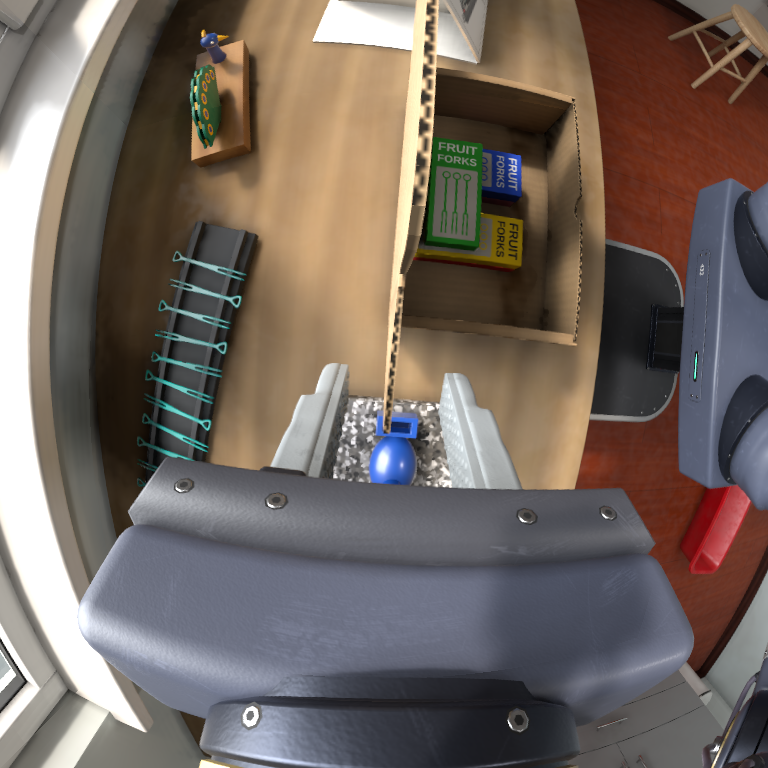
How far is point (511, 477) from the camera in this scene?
0.099 m

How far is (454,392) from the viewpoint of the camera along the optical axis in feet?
0.470

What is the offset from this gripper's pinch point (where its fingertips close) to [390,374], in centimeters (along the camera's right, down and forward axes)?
(-0.2, -0.6, -1.0)

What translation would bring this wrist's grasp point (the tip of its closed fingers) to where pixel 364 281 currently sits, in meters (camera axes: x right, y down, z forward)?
(-0.023, -0.099, 0.182)

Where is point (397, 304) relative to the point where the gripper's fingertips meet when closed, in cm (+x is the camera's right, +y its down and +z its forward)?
(0.0, -3.2, -2.4)

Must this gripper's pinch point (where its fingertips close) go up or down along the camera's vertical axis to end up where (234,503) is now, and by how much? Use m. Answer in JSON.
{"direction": "down", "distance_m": 0.021}

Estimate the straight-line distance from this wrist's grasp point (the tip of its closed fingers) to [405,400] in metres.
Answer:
0.191

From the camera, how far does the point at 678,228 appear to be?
102.1 centimetres

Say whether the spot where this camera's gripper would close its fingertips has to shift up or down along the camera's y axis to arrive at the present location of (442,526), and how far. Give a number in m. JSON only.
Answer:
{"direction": "down", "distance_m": 0.025}

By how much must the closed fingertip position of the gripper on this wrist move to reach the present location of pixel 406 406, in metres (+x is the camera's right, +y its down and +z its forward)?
(0.016, 0.019, 0.183)

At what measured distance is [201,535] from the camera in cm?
6.0

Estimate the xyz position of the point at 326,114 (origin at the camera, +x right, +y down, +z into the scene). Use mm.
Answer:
(-60, -281, 318)

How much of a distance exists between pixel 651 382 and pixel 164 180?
1.137m

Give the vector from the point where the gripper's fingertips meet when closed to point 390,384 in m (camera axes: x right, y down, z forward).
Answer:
(-0.002, -0.002, -0.008)

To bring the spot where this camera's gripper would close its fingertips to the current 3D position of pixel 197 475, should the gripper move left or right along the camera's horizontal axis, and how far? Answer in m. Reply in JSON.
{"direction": "left", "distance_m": 0.045}

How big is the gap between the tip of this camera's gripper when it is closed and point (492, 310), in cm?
22.0

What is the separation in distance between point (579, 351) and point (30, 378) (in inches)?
20.71

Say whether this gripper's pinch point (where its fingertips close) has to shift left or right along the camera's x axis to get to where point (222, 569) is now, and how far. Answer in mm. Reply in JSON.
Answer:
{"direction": "left", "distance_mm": 31}

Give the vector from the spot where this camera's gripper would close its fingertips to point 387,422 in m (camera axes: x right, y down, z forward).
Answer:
(-0.003, 0.015, 0.001)

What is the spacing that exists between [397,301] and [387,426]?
0.057 meters
